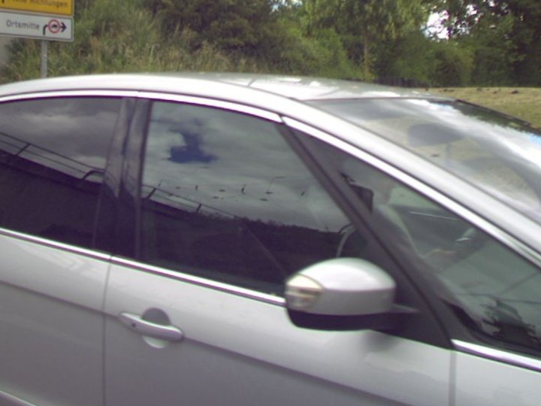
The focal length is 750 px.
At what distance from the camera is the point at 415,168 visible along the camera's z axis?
5.89 feet

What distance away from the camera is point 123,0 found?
82.5ft

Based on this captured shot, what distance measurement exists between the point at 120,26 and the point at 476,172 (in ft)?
75.2

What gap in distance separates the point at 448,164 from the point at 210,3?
76.5 ft

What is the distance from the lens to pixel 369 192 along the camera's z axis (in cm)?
305

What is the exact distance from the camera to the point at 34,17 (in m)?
14.6

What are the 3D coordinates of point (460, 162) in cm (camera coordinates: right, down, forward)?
(43, -9, 178)

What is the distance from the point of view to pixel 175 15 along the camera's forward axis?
942 inches

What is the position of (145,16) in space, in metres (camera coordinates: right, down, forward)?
(-4.20, -6.11, 24.53)

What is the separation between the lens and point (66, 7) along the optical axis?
49.4 ft

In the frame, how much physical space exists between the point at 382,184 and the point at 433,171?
4.08ft

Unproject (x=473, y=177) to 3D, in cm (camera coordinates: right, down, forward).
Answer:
(45, -6, 176)

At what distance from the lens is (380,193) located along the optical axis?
304 centimetres

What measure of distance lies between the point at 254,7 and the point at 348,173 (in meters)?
24.4

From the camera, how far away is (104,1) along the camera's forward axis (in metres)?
23.9

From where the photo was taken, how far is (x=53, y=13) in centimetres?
1487
